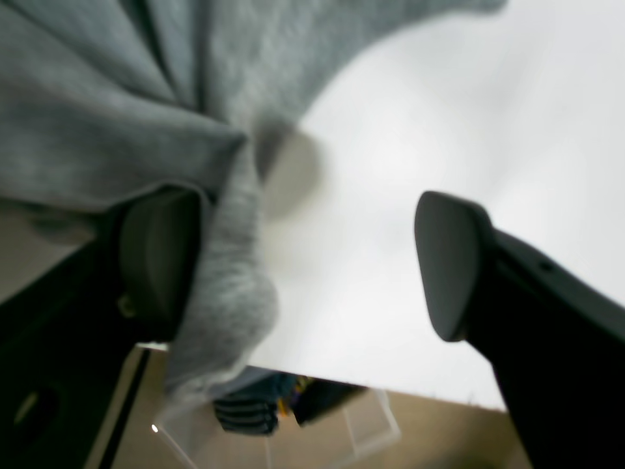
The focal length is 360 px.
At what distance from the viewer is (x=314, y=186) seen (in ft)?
0.504

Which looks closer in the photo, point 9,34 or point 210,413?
point 9,34

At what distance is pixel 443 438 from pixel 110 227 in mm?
1618

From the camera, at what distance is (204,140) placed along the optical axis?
0.347 feet

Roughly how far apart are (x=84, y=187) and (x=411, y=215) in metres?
0.130

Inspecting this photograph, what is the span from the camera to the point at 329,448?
101.0cm

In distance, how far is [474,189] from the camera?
0.553 ft

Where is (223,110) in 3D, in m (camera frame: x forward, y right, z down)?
(0.105, -0.026, -0.037)

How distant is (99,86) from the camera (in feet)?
0.324

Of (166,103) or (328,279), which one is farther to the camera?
(328,279)

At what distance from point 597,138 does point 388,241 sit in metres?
0.110

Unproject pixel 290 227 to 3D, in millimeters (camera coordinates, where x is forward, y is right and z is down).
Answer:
(159, -10, -3)

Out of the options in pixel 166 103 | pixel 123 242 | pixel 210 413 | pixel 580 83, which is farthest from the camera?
pixel 210 413

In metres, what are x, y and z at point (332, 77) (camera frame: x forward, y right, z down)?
(0.138, 0.008, -0.061)

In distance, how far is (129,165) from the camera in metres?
0.108

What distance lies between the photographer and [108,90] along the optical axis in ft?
0.327

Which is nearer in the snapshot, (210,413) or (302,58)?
(302,58)

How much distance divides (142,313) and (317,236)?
0.094 m

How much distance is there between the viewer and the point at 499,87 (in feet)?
0.499

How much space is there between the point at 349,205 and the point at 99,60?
0.343 ft

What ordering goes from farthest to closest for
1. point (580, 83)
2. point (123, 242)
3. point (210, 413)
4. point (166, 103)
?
1. point (210, 413)
2. point (580, 83)
3. point (166, 103)
4. point (123, 242)

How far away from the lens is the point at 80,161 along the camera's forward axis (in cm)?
10.5

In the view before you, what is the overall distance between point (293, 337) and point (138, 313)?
110mm
